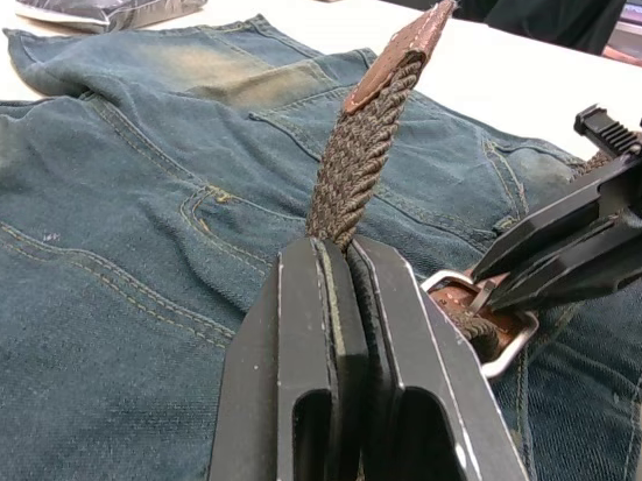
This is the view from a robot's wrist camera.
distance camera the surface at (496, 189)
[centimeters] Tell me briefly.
Roughly 28.8 cm.
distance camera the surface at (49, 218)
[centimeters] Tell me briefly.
Roughly 22.4 cm.
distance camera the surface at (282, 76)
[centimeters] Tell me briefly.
Roughly 41.7 cm.
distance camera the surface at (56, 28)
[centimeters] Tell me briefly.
Roughly 45.9 cm.
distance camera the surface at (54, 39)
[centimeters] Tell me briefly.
Roughly 42.9 cm.
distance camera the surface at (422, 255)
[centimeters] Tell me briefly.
Roughly 23.9 cm.
